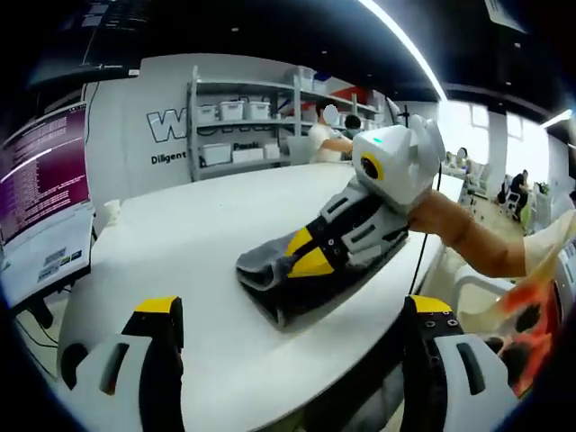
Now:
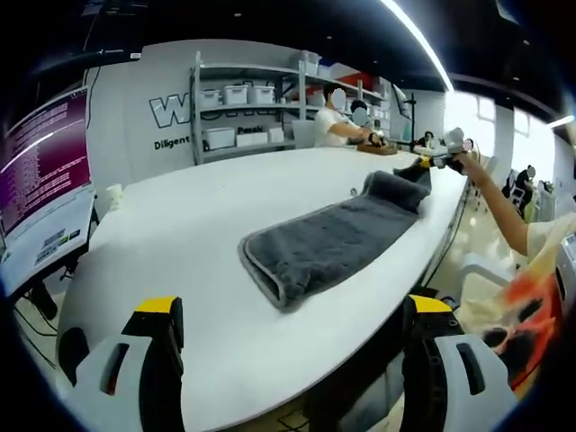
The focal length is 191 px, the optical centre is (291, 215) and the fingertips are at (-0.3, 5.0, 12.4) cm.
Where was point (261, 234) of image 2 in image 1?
[258, 253]
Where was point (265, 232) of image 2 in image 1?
[262, 251]
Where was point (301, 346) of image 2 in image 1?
[300, 364]
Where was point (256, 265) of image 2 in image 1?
[254, 284]
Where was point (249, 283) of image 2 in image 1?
[248, 303]
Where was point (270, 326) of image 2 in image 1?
[269, 346]
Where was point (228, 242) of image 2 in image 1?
[224, 263]
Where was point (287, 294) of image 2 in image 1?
[285, 315]
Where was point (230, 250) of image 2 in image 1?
[228, 271]
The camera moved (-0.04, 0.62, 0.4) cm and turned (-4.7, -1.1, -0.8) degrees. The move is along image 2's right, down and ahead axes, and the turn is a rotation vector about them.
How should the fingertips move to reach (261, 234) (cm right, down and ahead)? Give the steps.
Same point in image 1: (258, 253)
Lens distortion: small
Corrected for the turn = (258, 253) rotated by (4.7, 1.1, 0.8) degrees = (262, 236)
Disparity in y = 236 - 234 = 2 px, too small to triangulate
Depth ≈ 33.0 cm
Right of the camera = (x - centre x) × depth / focal length = (261 - 291) × 33.0 / 191 = -5.2 cm
Down from the camera = (y - centre y) × depth / focal length = (234 - 215) × 33.0 / 191 = 3.3 cm
Offset = (right, down, depth) - fingertips = (-5.2, 3.3, 33.0) - (-0.3, 5.0, 12.4) = (-4.9, -1.7, 20.6) cm
Is that point where the fingertips would close? no
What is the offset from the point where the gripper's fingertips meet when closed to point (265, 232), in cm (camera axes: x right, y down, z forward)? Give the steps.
Same point in image 1: (262, 251)
Lens distortion: small
Corrected for the turn = (262, 251) rotated by (4.7, 1.1, 0.8) degrees = (266, 235)
Disparity in y = 235 - 232 = 3 px, too small to triangulate
Depth ≈ 33.7 cm
Right of the camera = (x - centre x) × depth / focal length = (265 - 291) × 33.7 / 191 = -4.6 cm
Down from the camera = (y - centre y) × depth / focal length = (232 - 215) × 33.7 / 191 = 3.0 cm
Offset = (right, down, depth) - fingertips = (-4.6, 3.0, 33.7) - (-0.3, 5.0, 12.4) = (-4.3, -2.0, 21.3) cm
Is that point where the fingertips would close? no
